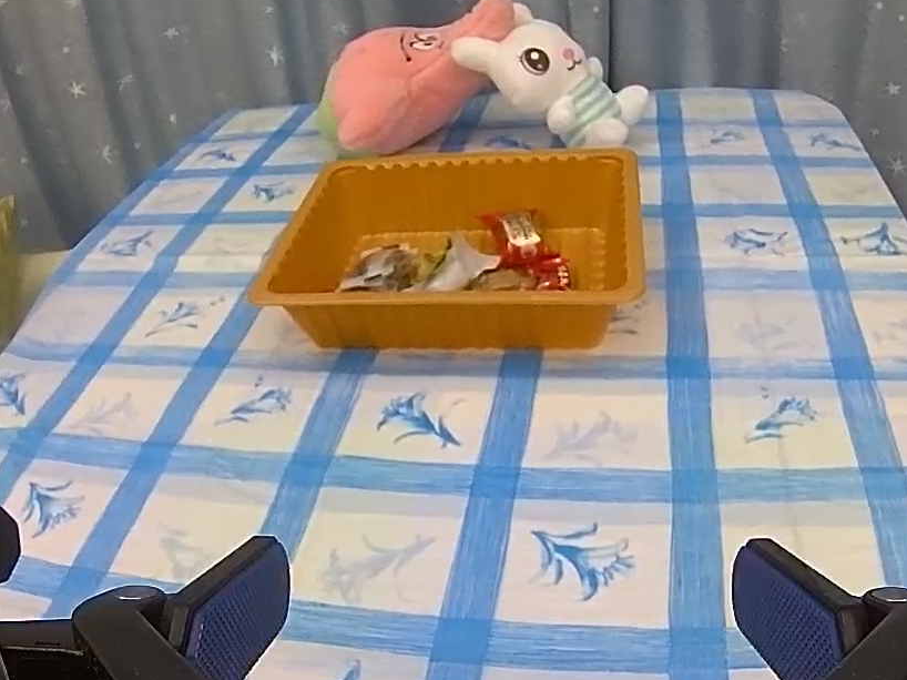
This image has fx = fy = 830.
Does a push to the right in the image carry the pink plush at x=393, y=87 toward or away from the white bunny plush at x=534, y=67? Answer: toward
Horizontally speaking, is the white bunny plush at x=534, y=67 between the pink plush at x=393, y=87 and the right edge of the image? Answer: yes
